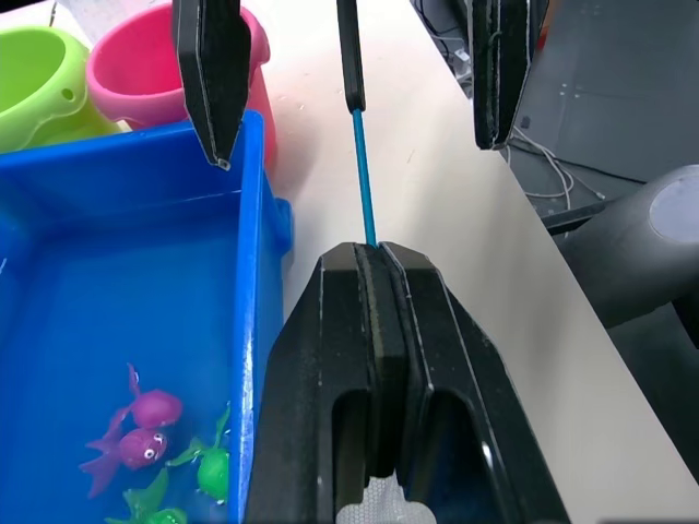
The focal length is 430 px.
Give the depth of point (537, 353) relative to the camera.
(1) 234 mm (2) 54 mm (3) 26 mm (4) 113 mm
1

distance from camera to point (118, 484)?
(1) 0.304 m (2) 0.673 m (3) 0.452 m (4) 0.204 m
4

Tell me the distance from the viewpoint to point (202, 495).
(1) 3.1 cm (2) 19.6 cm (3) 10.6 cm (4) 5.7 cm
2

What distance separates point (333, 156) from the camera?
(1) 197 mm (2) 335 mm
2

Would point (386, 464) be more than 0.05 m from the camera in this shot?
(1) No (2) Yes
2

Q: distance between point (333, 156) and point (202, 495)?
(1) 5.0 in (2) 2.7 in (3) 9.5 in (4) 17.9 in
3

